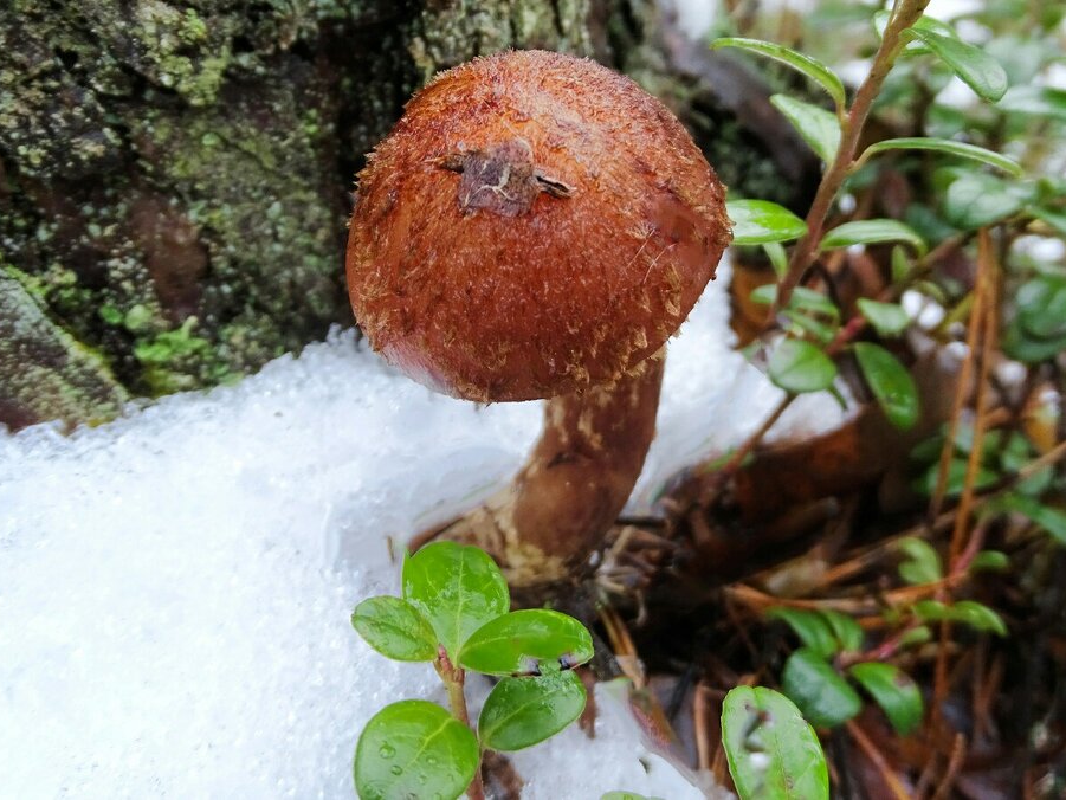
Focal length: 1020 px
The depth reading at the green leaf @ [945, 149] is 137 millimeters.
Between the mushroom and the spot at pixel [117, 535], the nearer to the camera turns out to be the mushroom.
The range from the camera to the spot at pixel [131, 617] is 147 millimeters.
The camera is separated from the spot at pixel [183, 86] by 154 millimeters.
